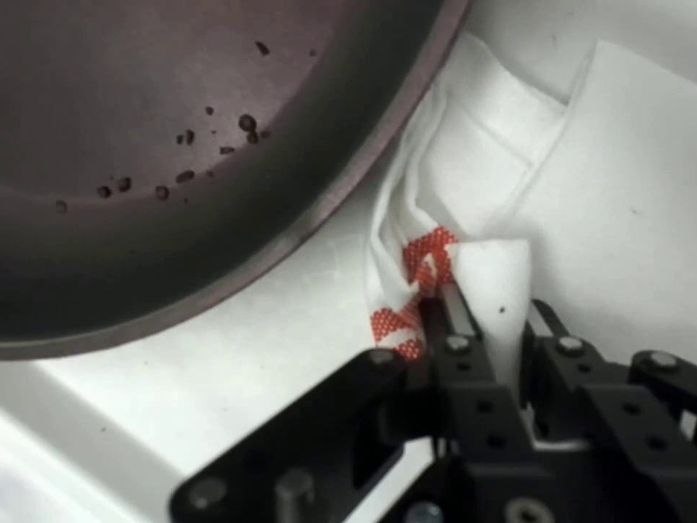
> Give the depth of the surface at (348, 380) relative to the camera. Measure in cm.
Around 11.2 centimetres.
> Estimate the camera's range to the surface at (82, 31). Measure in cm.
It's 20.1 centimetres away.
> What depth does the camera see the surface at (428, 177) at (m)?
0.183 metres, roughly.
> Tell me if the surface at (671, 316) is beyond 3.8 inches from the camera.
Yes
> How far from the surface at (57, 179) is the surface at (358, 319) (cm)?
Somewhere around 13.0 centimetres.
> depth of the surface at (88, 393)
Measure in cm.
Roughly 23.4 centimetres.
